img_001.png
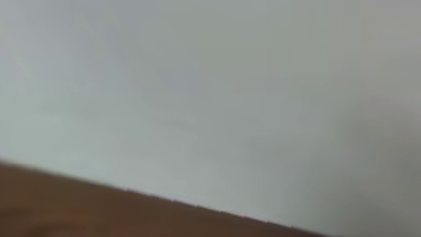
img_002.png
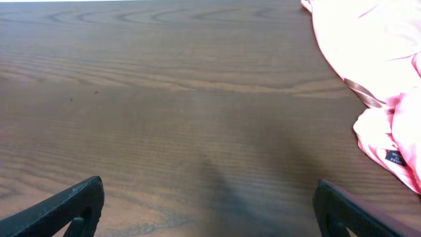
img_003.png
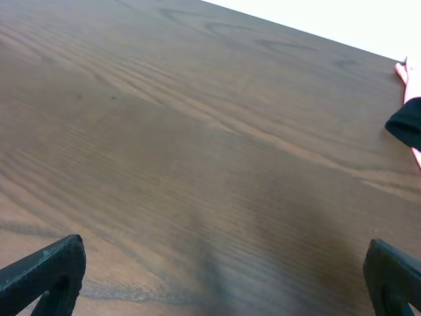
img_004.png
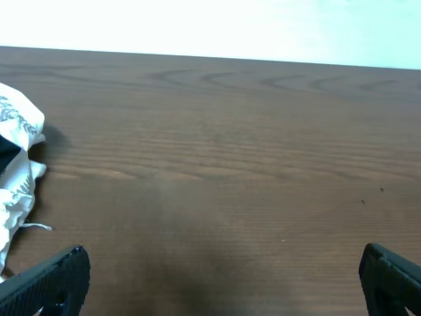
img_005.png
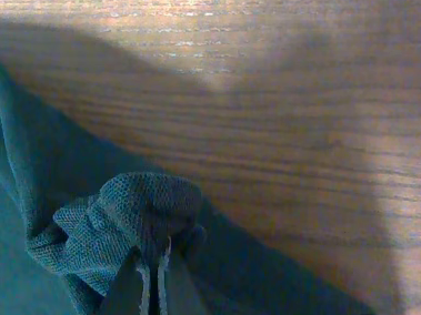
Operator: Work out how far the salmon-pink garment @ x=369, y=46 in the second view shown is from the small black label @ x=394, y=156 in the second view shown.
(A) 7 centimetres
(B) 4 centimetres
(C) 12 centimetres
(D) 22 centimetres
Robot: (D)
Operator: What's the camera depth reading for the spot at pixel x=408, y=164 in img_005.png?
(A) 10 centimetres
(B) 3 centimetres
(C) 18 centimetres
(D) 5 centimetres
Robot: (C)
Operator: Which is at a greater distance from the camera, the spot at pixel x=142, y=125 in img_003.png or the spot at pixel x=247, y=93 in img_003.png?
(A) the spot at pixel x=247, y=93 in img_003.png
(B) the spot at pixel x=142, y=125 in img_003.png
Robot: (A)
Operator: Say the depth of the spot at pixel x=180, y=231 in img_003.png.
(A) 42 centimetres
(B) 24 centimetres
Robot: (B)
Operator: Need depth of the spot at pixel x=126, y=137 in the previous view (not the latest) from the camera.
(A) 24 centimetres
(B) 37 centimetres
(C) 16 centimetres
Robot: (B)
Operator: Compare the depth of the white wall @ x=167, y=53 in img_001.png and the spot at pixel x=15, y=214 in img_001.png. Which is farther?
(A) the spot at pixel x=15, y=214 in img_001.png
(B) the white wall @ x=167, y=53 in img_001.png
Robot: (A)
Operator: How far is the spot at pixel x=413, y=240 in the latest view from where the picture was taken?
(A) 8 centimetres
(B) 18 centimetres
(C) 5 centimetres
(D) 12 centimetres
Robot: (B)
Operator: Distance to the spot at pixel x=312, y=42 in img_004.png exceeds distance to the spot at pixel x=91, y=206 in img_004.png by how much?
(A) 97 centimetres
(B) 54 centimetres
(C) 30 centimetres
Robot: (C)
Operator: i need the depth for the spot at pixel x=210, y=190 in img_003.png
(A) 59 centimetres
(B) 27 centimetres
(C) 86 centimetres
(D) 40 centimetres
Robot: (B)
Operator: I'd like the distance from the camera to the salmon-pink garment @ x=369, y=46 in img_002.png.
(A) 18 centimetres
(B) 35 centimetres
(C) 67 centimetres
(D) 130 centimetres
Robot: (B)
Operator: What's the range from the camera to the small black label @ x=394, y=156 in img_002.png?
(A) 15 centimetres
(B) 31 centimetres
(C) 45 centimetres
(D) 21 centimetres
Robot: (D)
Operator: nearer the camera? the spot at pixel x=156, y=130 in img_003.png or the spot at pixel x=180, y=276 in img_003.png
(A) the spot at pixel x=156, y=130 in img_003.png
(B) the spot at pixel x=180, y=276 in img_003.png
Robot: (B)
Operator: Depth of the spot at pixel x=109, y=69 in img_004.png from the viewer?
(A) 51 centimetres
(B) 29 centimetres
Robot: (A)
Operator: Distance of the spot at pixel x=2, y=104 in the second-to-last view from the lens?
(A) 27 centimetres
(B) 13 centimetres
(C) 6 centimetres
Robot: (A)
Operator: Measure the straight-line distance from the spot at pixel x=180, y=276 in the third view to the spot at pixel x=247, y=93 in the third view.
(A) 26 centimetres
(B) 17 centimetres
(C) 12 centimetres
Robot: (A)
